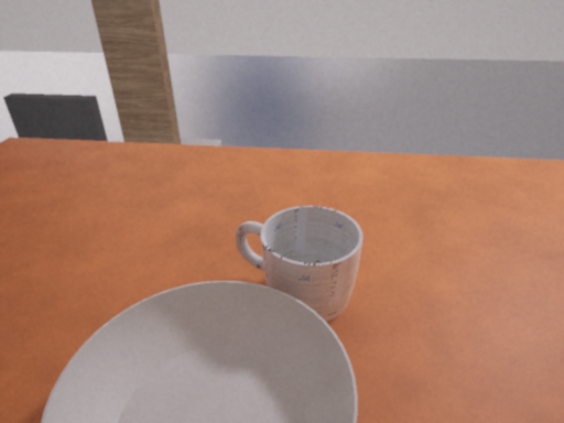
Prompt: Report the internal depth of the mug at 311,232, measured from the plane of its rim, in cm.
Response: 5.3 centimeters

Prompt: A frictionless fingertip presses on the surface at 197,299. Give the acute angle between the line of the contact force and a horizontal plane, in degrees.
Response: 21 degrees

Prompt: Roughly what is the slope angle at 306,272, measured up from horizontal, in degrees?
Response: 89 degrees

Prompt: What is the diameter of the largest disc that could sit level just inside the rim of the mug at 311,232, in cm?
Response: 7.2 centimeters

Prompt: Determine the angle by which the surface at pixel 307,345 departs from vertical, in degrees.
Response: 38 degrees

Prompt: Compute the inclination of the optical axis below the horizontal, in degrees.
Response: 33 degrees

